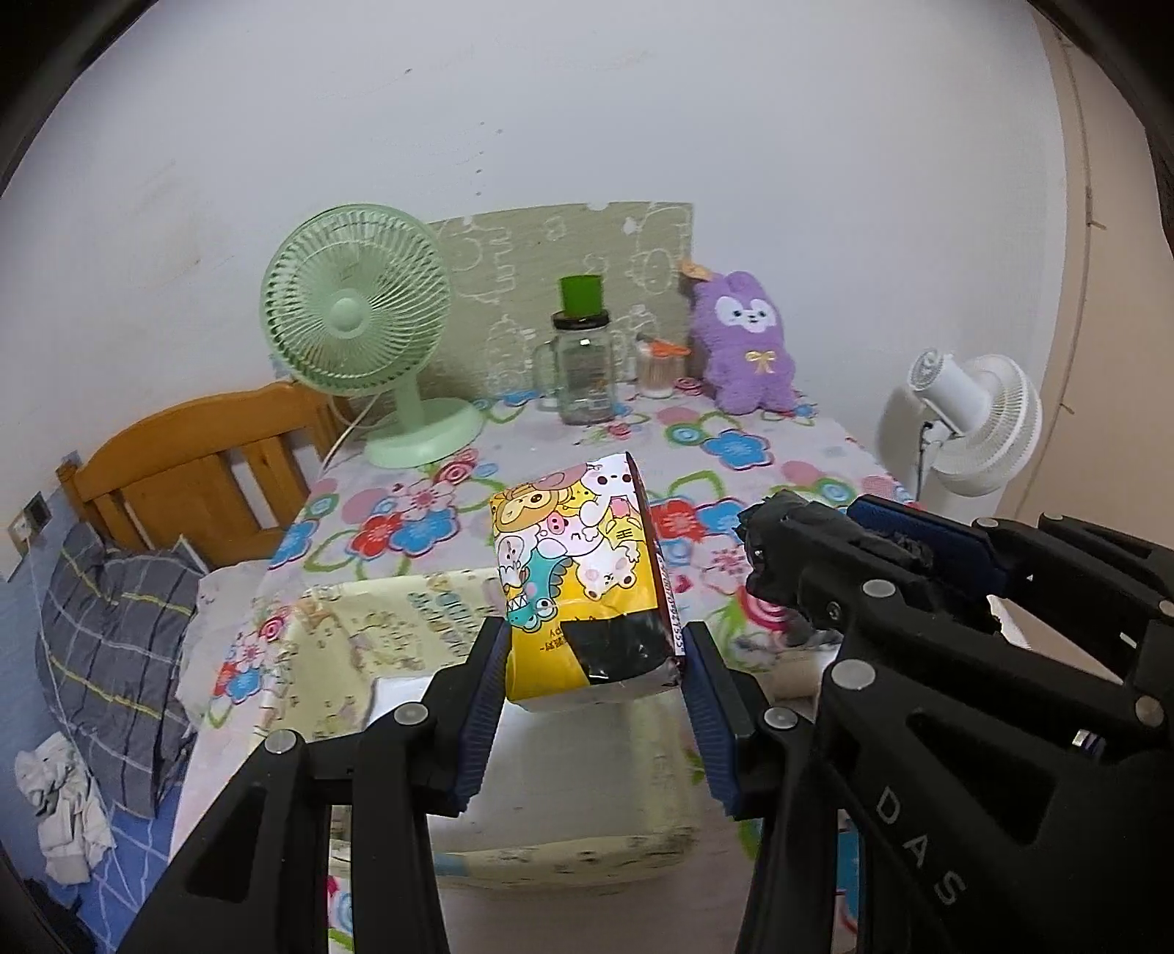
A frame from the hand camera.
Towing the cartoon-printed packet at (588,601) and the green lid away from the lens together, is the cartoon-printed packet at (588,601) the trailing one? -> Yes.
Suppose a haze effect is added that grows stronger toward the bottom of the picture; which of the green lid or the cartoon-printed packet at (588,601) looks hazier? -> The cartoon-printed packet.
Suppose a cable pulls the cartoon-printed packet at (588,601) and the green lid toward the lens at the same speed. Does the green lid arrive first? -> No.
